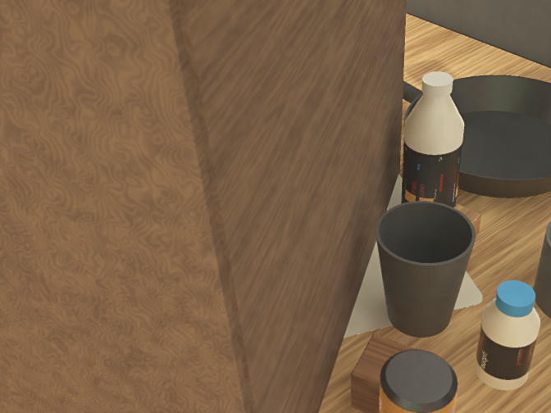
What's the distance from my viewpoint to the pan at (520, 133)? Answer: Approximately 92.1cm.
Can you tell how far the bottle at (507, 337) is from the camera? Answer: Approximately 58.2cm.
Could you estimate how much farther point (343, 238) is from the camera than point (58, 72)? Answer: Approximately 31.7cm.
What's the z-distance of point (362, 188) from the camera? Answer: Approximately 66.5cm.
What distance separates the pan at (520, 133) from the bottle at (507, 337)? Answer: Approximately 41.6cm.
